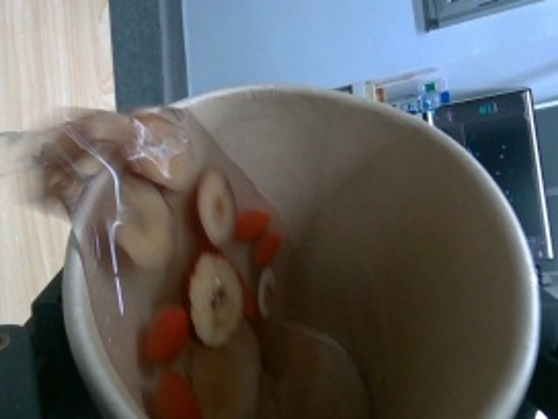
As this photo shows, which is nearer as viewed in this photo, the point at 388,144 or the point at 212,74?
the point at 388,144

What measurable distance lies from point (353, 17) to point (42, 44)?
4.005 feet

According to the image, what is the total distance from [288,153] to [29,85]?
368mm

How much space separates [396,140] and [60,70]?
1.371ft

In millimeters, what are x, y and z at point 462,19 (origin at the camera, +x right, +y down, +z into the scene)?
(516, -537, 1328)

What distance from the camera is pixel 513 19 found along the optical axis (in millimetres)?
1290

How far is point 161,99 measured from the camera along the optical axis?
161.2 centimetres

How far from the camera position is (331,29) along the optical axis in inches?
57.86

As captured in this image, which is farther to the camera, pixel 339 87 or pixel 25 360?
pixel 339 87

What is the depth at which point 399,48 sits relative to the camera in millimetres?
1397

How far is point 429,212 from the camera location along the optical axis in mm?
94

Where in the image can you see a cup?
[337, 286]

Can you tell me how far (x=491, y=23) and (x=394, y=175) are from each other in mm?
1427

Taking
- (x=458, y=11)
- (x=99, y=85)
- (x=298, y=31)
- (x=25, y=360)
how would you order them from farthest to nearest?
(x=298, y=31) > (x=458, y=11) > (x=99, y=85) > (x=25, y=360)

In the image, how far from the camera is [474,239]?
0.085 meters

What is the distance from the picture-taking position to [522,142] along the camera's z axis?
1.680 meters

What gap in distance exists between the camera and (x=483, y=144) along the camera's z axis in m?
1.724

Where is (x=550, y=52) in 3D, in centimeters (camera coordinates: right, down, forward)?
(77.8, -45.1, 137.1)
